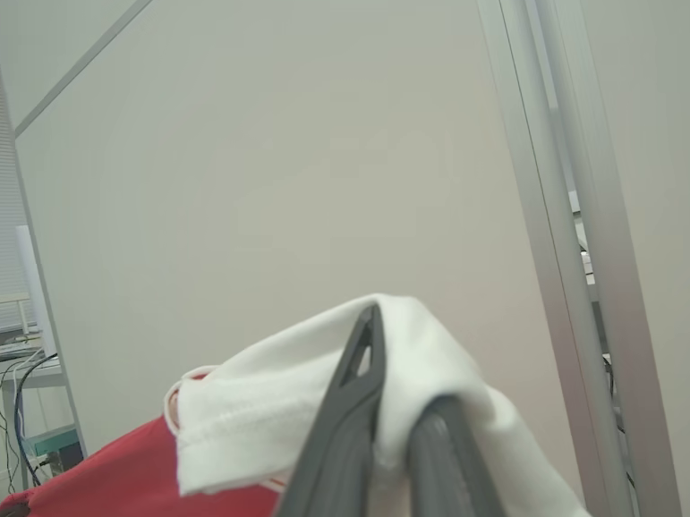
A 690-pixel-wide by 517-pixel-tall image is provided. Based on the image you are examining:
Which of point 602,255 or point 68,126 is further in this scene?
point 68,126

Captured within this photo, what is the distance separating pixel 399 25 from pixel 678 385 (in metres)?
0.381

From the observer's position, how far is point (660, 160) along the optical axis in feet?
0.972

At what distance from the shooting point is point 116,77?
0.687 meters

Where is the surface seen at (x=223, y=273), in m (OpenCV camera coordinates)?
(-0.154, 0.019, 0.588)

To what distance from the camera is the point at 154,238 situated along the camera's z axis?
673 mm

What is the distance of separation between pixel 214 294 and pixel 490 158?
400 millimetres

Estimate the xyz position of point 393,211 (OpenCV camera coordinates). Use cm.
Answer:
(4.8, -4.6, 43.1)

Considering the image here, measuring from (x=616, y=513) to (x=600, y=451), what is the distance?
50 millimetres

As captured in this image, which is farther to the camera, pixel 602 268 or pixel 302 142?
pixel 302 142

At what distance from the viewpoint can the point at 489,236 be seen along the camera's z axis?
37.6cm

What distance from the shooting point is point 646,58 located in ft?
0.963

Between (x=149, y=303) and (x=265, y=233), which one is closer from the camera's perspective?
(x=265, y=233)

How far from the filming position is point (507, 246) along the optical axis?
0.367 meters

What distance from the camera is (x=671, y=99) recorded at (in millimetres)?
288

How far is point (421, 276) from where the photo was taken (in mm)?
421

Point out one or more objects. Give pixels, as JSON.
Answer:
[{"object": "white sleeve", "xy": [262, 429]}]

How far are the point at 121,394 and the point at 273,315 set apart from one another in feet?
1.357
